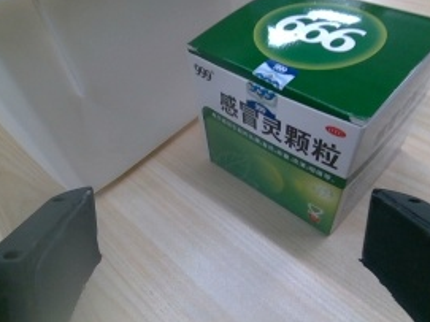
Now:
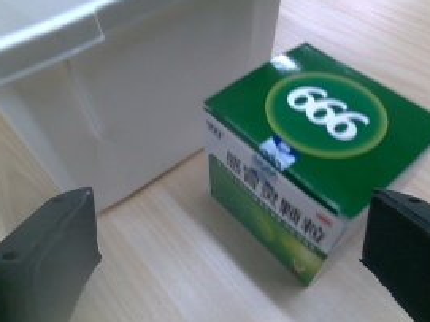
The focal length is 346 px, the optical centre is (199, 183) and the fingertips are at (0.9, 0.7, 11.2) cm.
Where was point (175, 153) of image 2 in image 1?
[167, 121]
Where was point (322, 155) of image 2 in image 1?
[322, 68]
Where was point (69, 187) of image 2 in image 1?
[63, 174]
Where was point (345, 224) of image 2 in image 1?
[361, 126]
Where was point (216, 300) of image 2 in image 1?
[231, 263]
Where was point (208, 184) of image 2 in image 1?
[206, 150]
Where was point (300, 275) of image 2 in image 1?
[319, 221]
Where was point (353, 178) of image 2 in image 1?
[358, 83]
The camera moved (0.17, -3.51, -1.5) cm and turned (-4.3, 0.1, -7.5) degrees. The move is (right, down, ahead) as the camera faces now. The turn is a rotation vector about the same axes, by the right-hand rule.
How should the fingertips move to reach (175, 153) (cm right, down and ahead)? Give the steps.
Match in image 1: (167, 121)
Lens distortion: small
Without the rotation = (167, 121) rotated by (4.3, -0.1, 7.5) degrees = (176, 90)
Disparity in y = 90 − 153 = -63 px
Pixels from centre = 90 − 183 = -93 px
Depth = (focal length × move down − pixels from centre × move ahead) / disparity = (346 × (-3.51) − (-93) × (-1.5)) / (-63) = (-1214.46 − 139.5) / (-63) = -1353.96 / (-63) = 21.5 cm
Right of the camera = (x − centre x) × depth / focal length = (175 − 199) × 21.5 / 346 = -1.5 cm
Down from the camera = (y − centre y) × depth / focal length = (153 − 183) × 21.5 / 346 = -1.9 cm
Offset = (right, down, depth) − fingertips = (-1.5, -1.9, 21.5) − (0.9, 0.7, 11.2) = (-2.4, -2.6, 10.3) cm
Between the fingers? no
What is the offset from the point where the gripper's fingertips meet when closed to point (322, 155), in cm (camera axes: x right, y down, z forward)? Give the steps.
Match in image 1: (322, 68)
Lens distortion: small
Without the rotation = (322, 68) rotated by (4.3, -0.1, 7.5) degrees = (341, 56)
Disparity in y = 56 − 155 = -99 px
Pixels from centre = 56 − 183 = -127 px
Depth = (focal length × move down − pixels from centre × move ahead) / disparity = (346 × (-3.51) − (-127) × (-1.5)) / (-99) = (-1214.46 − 190.5) / (-99) = -1404.96 / (-99) = 14.2 cm
Right of the camera = (x − centre x) × depth / focal length = (322 − 199) × 14.2 / 346 = 5.0 cm
Down from the camera = (y − centre y) × depth / focal length = (155 − 183) × 14.2 / 346 = -1.1 cm
Offset = (right, down, depth) − fingertips = (5.0, -1.1, 14.2) − (0.9, 0.7, 11.2) = (4.1, -1.8, 3.0) cm
Between the fingers? no
